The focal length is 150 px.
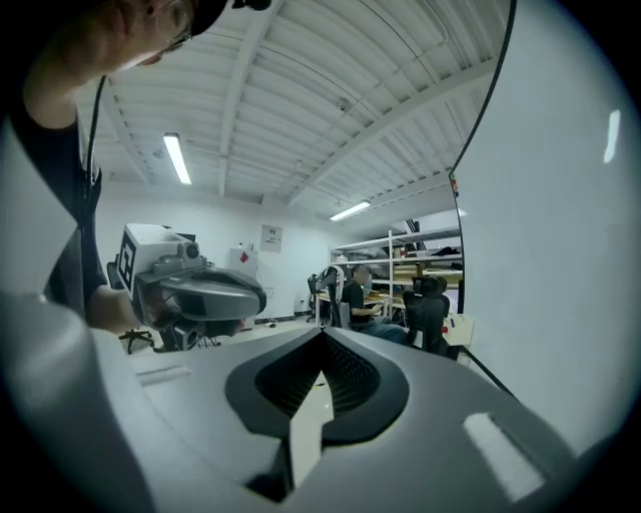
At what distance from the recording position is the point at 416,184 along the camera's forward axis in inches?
94.56

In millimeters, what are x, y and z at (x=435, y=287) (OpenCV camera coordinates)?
(949, 259, 1083)

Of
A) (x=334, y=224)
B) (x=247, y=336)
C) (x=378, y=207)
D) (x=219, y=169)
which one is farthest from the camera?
(x=334, y=224)

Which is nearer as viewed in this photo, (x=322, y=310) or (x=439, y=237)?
(x=439, y=237)

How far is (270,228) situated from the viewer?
10.550 feet

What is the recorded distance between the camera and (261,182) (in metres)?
2.788

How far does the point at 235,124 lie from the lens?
137.8 cm

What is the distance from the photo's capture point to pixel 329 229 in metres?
4.252

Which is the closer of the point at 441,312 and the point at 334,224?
the point at 441,312

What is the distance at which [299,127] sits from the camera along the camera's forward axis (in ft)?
5.009

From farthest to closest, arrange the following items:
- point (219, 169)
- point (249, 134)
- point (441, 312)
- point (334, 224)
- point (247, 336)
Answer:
point (334, 224) > point (247, 336) > point (219, 169) > point (249, 134) > point (441, 312)

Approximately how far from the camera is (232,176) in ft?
8.227

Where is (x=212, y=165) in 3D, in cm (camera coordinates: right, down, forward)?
(-188.6, -157.0, 207.7)

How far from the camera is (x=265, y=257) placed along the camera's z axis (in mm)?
3108

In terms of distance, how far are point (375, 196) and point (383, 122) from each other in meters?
1.999

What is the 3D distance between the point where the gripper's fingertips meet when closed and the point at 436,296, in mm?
1364

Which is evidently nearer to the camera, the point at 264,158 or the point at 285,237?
the point at 264,158

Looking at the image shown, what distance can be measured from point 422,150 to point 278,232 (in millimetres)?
3053

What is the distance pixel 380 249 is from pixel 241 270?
404.9cm

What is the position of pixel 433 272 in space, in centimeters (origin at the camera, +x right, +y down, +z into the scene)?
(168.5, 24.1, 198.6)

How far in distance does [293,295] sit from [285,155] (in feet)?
9.271

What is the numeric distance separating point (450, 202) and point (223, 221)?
4.527 m

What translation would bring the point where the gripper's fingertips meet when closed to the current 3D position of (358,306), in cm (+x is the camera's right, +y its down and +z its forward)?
(43.1, 52.7, 158.0)

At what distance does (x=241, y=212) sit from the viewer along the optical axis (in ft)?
10.060

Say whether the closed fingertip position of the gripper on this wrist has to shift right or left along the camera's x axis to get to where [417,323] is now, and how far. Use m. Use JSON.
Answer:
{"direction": "right", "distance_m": 0.929}

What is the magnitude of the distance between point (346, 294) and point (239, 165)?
2666mm

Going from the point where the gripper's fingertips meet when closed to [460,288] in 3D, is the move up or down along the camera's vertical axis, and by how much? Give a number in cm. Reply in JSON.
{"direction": "down", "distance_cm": 10.3}
